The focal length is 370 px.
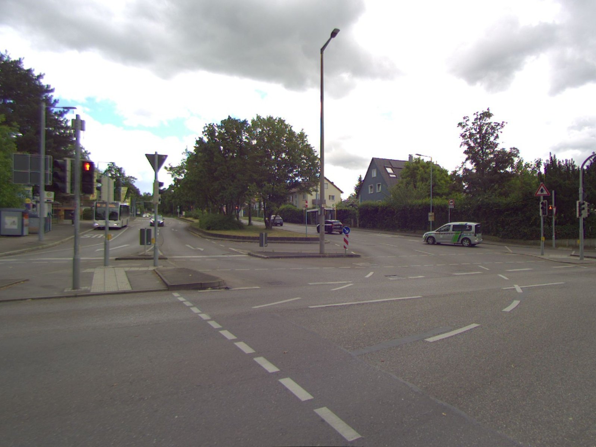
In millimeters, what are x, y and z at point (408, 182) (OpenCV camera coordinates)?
(13473, -4813, 43946)

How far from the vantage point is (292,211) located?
77.4 metres

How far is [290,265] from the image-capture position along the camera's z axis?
14.5 metres

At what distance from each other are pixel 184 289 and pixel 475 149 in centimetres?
3221

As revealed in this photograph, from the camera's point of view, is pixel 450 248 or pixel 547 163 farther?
pixel 547 163

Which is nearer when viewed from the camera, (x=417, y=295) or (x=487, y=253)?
(x=417, y=295)

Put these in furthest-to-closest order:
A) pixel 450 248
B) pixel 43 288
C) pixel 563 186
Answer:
pixel 563 186, pixel 450 248, pixel 43 288

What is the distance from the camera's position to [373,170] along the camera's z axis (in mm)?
59933

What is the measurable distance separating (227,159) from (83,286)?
30058mm

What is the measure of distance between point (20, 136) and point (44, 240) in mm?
24278

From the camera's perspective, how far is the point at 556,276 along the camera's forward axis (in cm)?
1169

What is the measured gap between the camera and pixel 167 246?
22.0 metres

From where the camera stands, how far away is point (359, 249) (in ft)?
73.7

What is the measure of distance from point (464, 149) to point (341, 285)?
1150 inches

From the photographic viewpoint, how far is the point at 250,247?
2235 centimetres

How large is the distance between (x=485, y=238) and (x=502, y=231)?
5.80 feet

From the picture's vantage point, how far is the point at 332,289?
907 cm

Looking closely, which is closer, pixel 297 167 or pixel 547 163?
pixel 547 163

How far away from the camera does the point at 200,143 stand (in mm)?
36511

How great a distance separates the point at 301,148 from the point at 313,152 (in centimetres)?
207

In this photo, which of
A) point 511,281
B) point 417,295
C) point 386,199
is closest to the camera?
point 417,295

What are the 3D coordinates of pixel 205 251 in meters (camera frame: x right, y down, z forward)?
(-4.88, 1.42, 19.69)

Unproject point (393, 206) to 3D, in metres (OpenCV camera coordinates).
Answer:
(11.91, -2.06, 45.06)
